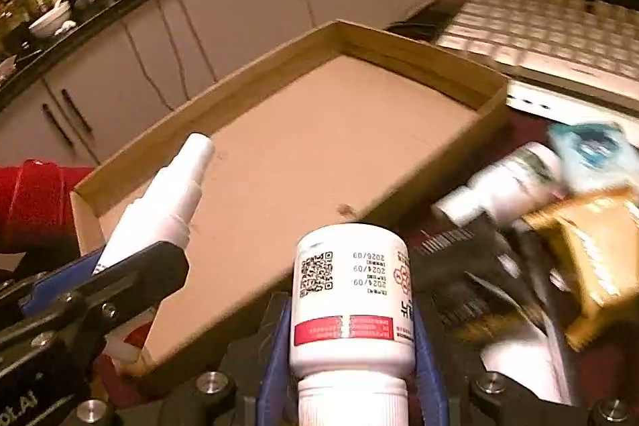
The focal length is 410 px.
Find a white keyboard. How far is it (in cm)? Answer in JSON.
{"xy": [622, 58], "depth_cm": 27.1}
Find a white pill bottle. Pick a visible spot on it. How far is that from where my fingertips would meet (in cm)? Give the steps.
Where the fingertips would meet: at (354, 309), depth: about 12.9 cm
White pill bottle: at (350, 333), depth: about 9.7 cm
Ahead = object depth - fingertip depth = 9.7 - 12.9 = -3.2 cm
Right of the fingertips: about -0.1 cm
Down from the fingertips: about -0.3 cm
Total distance = sqrt(ahead^2 + right^2 + down^2) = sqrt((-3.2)^2 + (-0.1)^2 + (-0.3)^2) = 3.2 cm
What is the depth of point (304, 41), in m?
0.373
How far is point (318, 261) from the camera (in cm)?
11.3
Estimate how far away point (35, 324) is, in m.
0.083
